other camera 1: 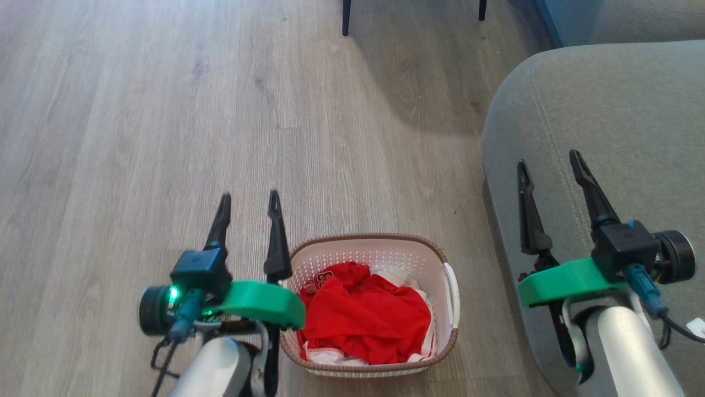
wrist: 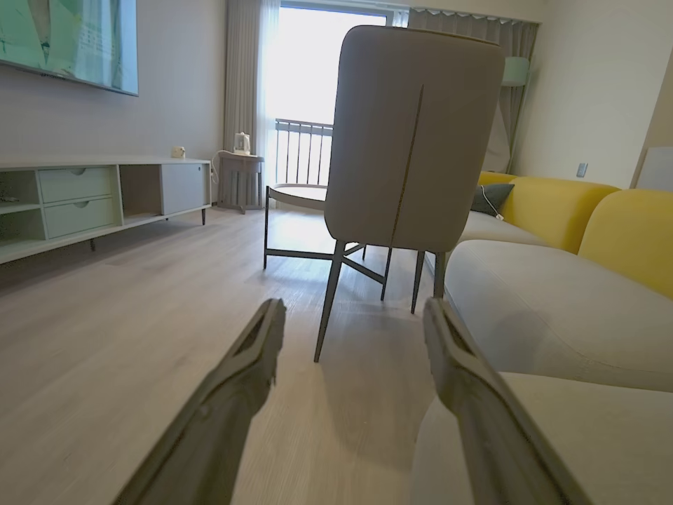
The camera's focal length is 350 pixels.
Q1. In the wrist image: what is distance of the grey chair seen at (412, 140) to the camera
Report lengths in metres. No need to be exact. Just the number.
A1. 0.83

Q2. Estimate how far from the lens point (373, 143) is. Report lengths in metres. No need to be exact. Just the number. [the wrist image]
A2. 0.85

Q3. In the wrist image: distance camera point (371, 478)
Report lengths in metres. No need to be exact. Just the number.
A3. 0.71

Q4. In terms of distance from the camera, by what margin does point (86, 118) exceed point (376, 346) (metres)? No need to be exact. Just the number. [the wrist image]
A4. 0.92

